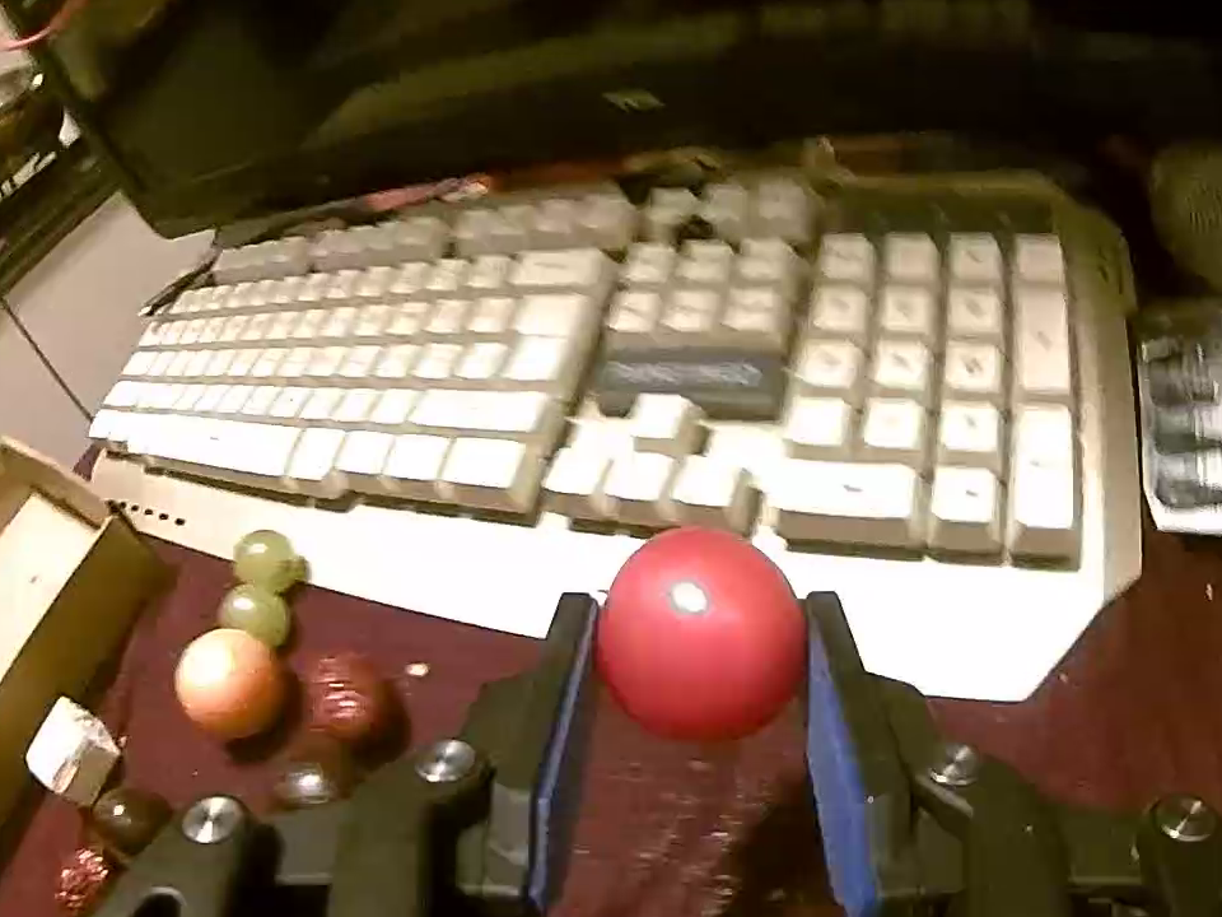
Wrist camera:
Input: To grasp the smooth red ball fruit at (704, 629), what opening width is needed?
Output: Approx. 30 mm.
Input: I need to know which of the cardboard tray and the keyboard at (881, 382) is farther from the camera.
Output: The cardboard tray.
Input: What's the range from the camera to the smooth red ball fruit at (704, 629)?
Output: Approx. 103 mm.
